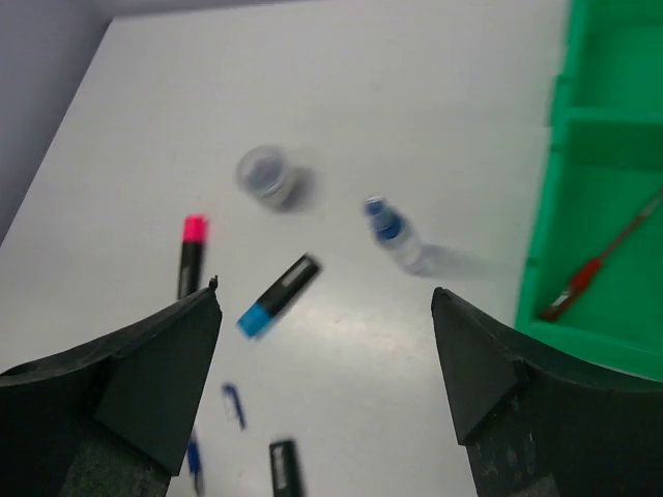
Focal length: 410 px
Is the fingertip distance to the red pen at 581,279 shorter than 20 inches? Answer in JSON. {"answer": true}
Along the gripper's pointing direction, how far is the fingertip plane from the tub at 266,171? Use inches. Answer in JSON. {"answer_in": 9.9}
